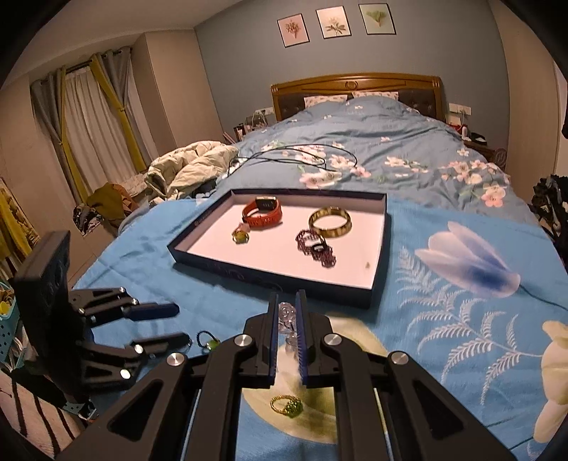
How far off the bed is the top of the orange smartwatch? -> 2.1 cm
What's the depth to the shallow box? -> 28.6 cm
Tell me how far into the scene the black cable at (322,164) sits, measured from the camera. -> 73.5 cm
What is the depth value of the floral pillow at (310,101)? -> 185.5 cm
